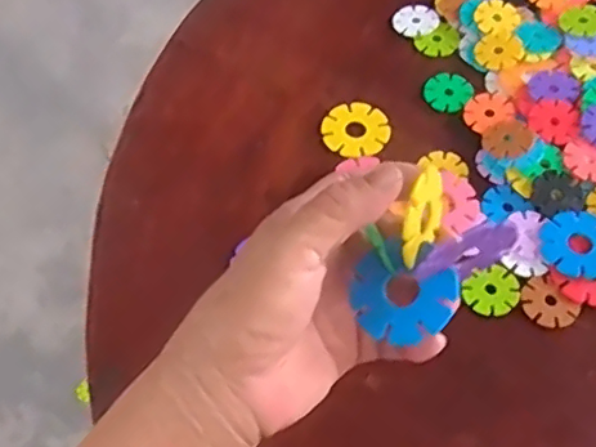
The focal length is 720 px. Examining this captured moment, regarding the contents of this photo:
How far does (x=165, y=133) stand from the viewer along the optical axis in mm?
467

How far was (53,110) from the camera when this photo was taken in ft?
3.659

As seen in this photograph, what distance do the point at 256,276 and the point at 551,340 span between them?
204 mm

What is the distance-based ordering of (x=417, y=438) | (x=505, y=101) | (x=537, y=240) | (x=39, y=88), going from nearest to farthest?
(x=417, y=438) → (x=537, y=240) → (x=505, y=101) → (x=39, y=88)

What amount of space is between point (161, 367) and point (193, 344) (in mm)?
15

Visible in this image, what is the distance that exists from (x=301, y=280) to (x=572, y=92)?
28.3 cm

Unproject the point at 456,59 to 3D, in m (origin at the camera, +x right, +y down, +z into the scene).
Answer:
(0.109, -0.112, 0.495)

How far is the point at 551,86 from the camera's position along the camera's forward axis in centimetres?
46.5

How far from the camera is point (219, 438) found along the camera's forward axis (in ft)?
0.864

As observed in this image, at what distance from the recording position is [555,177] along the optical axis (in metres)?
0.434

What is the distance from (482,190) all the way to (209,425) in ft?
0.824

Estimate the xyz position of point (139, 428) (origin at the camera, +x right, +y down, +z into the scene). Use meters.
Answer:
(-0.057, 0.073, 0.256)

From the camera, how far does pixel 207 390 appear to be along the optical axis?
0.852 ft

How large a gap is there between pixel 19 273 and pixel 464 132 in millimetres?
758

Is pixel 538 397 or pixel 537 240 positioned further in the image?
pixel 537 240

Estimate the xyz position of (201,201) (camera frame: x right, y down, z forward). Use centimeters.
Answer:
(-6.0, -1.3, 44.3)

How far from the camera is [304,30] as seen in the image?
0.513 meters

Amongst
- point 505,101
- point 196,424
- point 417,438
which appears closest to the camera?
point 196,424

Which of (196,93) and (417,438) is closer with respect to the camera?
(417,438)

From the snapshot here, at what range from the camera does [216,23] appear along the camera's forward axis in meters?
0.516

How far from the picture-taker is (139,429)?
0.840 ft

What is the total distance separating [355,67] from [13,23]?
0.950m

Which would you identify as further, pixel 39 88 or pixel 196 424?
pixel 39 88
